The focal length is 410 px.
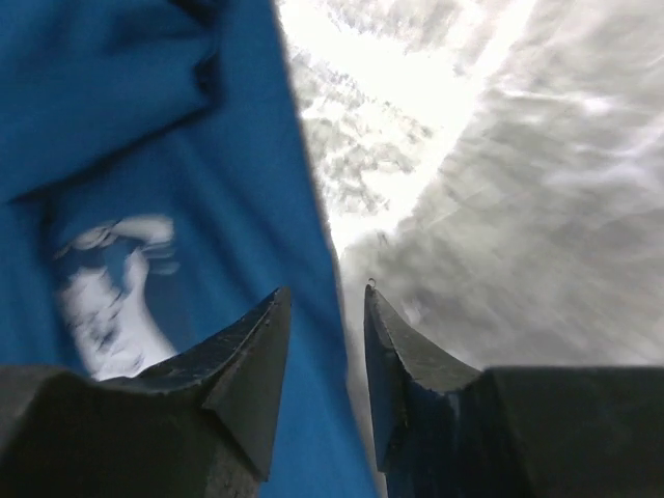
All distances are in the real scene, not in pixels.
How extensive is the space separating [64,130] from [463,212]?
0.180m

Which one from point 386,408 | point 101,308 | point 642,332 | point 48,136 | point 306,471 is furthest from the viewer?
point 101,308

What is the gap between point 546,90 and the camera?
0.143m

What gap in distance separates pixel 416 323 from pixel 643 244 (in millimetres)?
90

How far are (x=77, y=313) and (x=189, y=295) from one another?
8.3cm

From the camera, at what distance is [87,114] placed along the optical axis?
180 mm

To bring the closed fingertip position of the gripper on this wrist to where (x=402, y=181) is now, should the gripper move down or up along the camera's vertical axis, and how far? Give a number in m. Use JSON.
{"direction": "up", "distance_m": 0.045}

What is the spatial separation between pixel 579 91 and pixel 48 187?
23.5cm

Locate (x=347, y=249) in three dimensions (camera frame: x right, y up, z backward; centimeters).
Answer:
(0.3, -0.1, -18.0)

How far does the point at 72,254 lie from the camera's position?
223 millimetres

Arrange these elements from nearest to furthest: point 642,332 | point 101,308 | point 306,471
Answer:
point 642,332, point 306,471, point 101,308

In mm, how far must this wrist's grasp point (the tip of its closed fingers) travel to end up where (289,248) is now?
41

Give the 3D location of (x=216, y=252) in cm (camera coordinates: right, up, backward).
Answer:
(-5.8, -0.3, -19.2)

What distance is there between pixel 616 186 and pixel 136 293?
226 mm

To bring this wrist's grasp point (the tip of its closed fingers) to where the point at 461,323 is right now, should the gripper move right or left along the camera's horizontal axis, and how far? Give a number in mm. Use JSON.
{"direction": "right", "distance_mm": 57}

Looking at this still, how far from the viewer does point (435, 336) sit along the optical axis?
0.178 meters

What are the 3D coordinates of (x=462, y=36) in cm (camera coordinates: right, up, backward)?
(4.4, 7.6, -14.6)

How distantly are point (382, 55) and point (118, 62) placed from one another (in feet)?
0.362

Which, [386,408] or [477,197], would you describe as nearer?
[386,408]

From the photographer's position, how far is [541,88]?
0.470 feet

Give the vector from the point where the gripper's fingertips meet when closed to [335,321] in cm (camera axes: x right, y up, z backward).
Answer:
(0.3, -1.6, -3.8)

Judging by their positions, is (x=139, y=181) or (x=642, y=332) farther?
(x=139, y=181)

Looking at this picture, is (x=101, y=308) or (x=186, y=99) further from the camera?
(x=101, y=308)

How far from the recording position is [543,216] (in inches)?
6.04

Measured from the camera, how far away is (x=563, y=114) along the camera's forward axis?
0.143 m

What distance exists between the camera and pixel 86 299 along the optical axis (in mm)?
230

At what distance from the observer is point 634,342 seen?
155 mm
